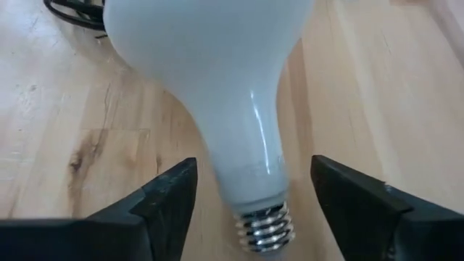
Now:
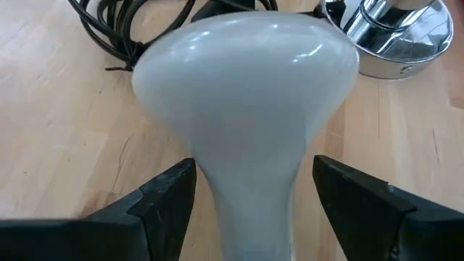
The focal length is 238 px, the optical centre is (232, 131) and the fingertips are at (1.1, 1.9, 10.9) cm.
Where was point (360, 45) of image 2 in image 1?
out of view
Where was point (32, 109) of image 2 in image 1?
[14, 79]
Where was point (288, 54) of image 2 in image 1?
out of view
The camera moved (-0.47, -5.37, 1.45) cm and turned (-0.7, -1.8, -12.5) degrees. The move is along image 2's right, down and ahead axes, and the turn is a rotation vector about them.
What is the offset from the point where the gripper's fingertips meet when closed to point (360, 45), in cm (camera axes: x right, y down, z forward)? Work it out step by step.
In image 1: out of view, so can't triangulate
Depth by eye ≈ 16.5 cm
Right of the camera = (x − centre x) × depth / focal length = (360 − 232) × 16.5 / 238 = 8.9 cm
Down from the camera = (y − centre y) × depth / focal length = (45 − 131) × 16.5 / 238 = -6.0 cm
From the fingertips = (right, down, depth) − fingertips = (8.9, -6.0, 16.5) − (1.1, 1.9, 10.9) = (7.8, -7.9, 5.6) cm
Between the fingers? no
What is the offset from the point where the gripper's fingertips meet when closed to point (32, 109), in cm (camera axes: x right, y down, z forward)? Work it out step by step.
In image 1: (14, 79)
Lens distortion: small
Without the rotation = (14, 79) rotated by (0.7, 1.8, 12.5) degrees = (43, 33)
Shift in y = 33 − 109 = -76 px
Pixels from centre = 33 − 131 = -98 px
Depth = (focal length × move down − pixels from centre × move ahead) / shift = (238 × (-5.37) − (-98) × 1.45) / (-76) = (-1278.06 − (-142.1)) / (-76) = -1135.96 / (-76) = 14.9 cm
Right of the camera ≈ -12.7 cm
Down from the camera ≈ -1.4 cm
From the fingertips = (right, down, depth) − fingertips = (-12.7, -1.4, 14.9) − (1.1, 1.9, 10.9) = (-13.8, -3.3, 4.0) cm
Between the fingers? no
